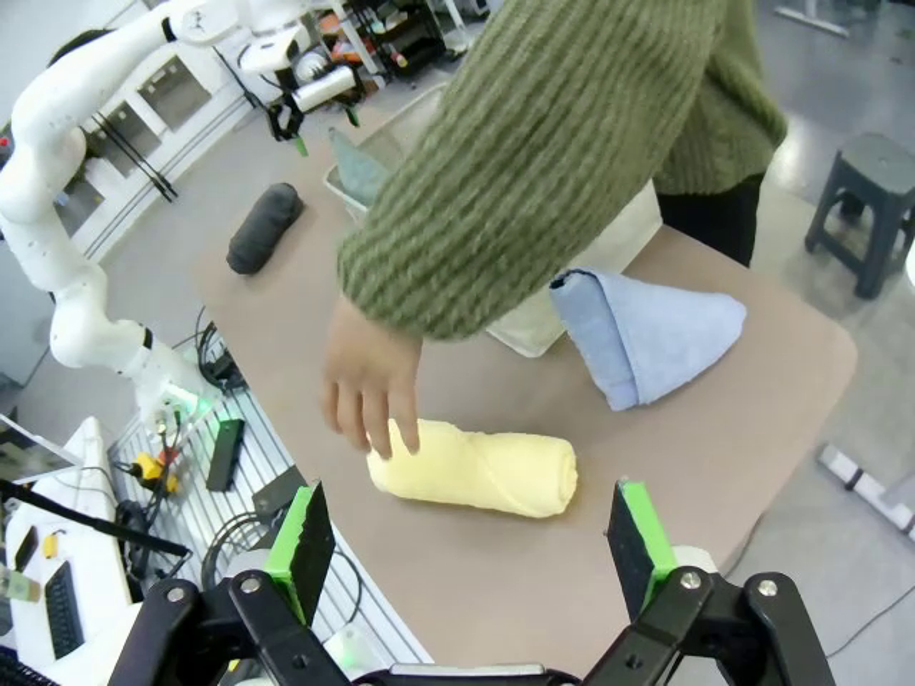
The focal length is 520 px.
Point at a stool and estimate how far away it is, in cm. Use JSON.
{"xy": [872, 172], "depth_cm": 107.4}
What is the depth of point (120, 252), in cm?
362.5
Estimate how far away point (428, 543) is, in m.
0.569
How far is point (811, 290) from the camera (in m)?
1.433
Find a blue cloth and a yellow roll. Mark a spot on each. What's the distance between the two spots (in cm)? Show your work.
Blue cloth: pixel (646, 336), depth: about 48.3 cm
Yellow roll: pixel (509, 472), depth: about 50.0 cm
Difference across the image: about 18.9 cm
Depth difference = 50.0 - 48.3 = 1.7 cm
Total distance = sqrt(difference across the image^2 + depth difference^2) = sqrt(18.9^2 + 1.7^2) = 19.0 cm
